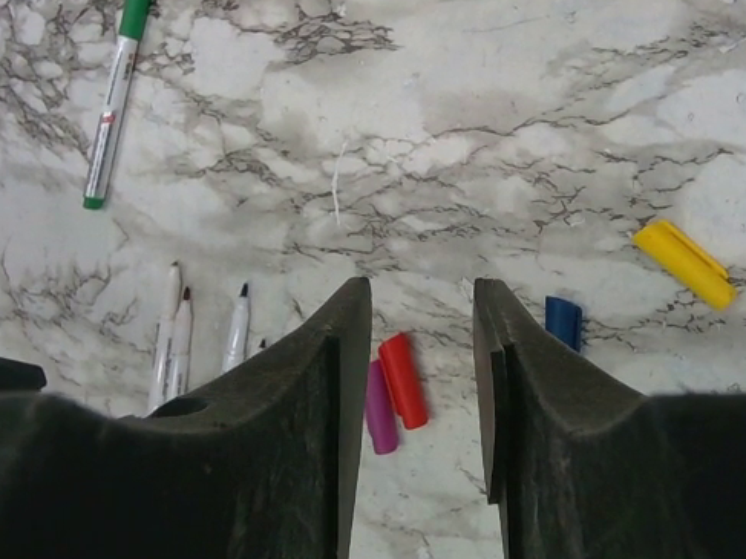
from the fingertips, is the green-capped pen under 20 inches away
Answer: yep
